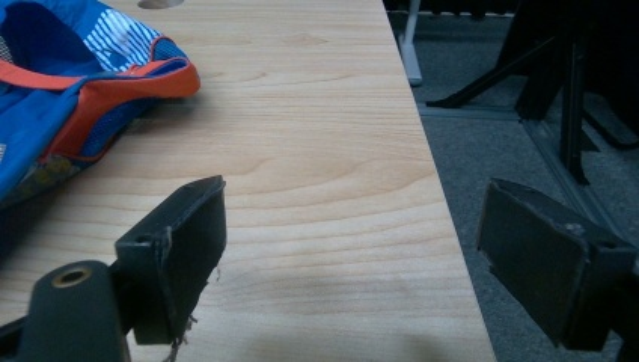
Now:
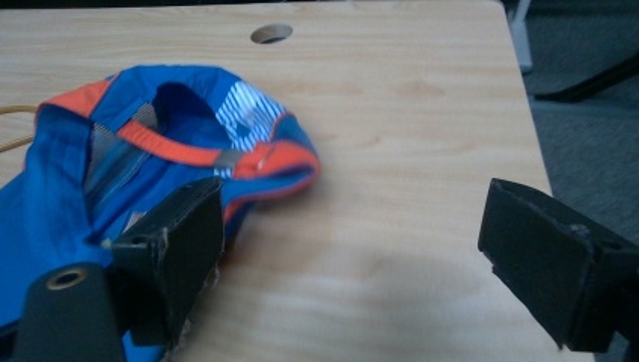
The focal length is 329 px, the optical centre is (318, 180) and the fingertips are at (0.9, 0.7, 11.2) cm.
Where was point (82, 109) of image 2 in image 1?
out of view
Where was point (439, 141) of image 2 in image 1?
[321, 73]
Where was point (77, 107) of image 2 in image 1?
out of view
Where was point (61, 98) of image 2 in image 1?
out of view
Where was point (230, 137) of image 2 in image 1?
[103, 65]
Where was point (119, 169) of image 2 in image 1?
out of view
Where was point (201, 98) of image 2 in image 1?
[65, 24]
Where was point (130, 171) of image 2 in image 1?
out of view
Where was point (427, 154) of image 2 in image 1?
[310, 83]
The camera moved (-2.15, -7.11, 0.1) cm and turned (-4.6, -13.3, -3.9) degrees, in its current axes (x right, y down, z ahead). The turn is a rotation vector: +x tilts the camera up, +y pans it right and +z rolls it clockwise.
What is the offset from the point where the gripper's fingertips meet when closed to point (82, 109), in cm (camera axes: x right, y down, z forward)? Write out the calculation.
In image 1: out of view, so can't triangulate
Depth by eye ~ 21.9 cm
Right of the camera ~ -15.9 cm
Down from the camera ~ -4.8 cm
From the fingertips = (right, down, depth) - fingertips = (-15.9, -4.8, 21.9) - (0.9, 0.7, 11.2) = (-16.8, -5.5, 10.7) cm
Between the fingers? no
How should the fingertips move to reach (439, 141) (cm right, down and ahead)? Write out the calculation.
In image 1: (321, 73)
Lens distortion: small
Corrected for the turn = (321, 73) rotated by (4.6, 13.3, 3.9) degrees = (409, 42)
Disparity in y = 42 - 141 = -99 px
Pixels from centre = 42 - 180 = -138 px
Depth = (focal length * move down - pixels from centre * move ahead) / disparity = (329 * (-7.11) - (-138) * 0.1) / (-99) = (-2339.19 - (-13.8)) / (-99) = -2325.39 / (-99) = 23.5 cm
Right of the camera = (x - centre x) * depth / focal length = (439 - 318) * 23.5 / 329 = 8.6 cm
Down from the camera = (y - centre y) * depth / focal length = (141 - 180) * 23.5 / 329 = -2.8 cm
From the fingertips = (right, down, depth) - fingertips = (8.6, -2.8, 23.5) - (0.9, 0.7, 11.2) = (7.7, -3.5, 12.3) cm
Between the fingers? no
